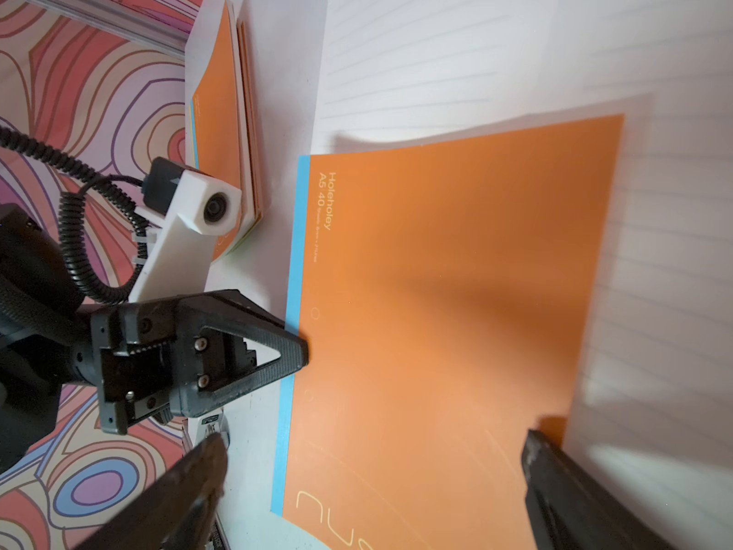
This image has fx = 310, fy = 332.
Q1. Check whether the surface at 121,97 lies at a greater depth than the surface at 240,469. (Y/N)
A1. Y

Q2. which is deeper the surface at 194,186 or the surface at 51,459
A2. The surface at 51,459

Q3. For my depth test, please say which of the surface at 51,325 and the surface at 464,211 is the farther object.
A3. The surface at 51,325

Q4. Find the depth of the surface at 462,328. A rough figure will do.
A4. 0.12 m

